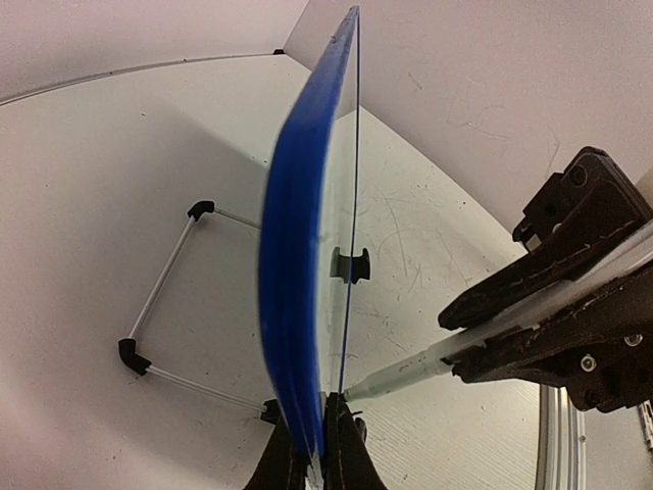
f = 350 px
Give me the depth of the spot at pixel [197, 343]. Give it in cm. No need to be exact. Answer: 22
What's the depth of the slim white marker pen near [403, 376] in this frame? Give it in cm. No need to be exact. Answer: 10
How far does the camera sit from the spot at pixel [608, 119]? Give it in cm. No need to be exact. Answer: 50
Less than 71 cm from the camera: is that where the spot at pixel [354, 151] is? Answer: yep
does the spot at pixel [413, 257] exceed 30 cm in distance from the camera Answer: yep
